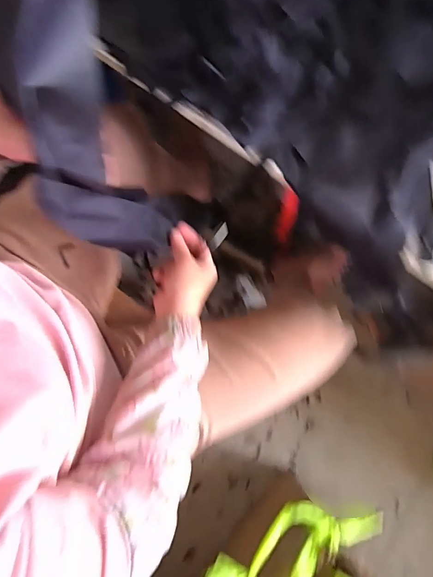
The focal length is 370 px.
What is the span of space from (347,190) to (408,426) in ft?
2.85

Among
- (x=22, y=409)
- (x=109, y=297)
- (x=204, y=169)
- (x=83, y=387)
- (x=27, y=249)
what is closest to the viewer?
(x=22, y=409)

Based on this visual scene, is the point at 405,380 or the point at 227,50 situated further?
the point at 405,380

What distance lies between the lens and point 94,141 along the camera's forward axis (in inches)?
10.24

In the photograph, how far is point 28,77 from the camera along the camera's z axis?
234mm

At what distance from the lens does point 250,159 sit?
1.601ft

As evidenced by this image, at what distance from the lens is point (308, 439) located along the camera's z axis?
1.13 metres

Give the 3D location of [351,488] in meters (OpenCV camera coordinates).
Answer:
(0.389, 0.571, 1.095)

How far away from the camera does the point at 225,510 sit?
104.7 centimetres

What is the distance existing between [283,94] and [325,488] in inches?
42.36

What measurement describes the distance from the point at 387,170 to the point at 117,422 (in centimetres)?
42.6

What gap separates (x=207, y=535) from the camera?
1024mm

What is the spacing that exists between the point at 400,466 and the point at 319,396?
286 mm

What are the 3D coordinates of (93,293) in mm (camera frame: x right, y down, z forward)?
(-197, 6, 592)

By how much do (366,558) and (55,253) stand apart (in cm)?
107.1

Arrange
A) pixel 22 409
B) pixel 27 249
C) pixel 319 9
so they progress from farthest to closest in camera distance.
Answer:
1. pixel 27 249
2. pixel 319 9
3. pixel 22 409

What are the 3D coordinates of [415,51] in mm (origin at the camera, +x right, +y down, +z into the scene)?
(242, -289, 429)

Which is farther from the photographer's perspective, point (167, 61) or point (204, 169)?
point (204, 169)

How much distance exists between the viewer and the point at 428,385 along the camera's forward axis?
1005 millimetres

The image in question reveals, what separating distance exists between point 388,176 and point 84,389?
0.43 m

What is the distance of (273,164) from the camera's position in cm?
48.0

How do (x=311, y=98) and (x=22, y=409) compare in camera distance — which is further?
(x=311, y=98)

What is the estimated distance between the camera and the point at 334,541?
646mm
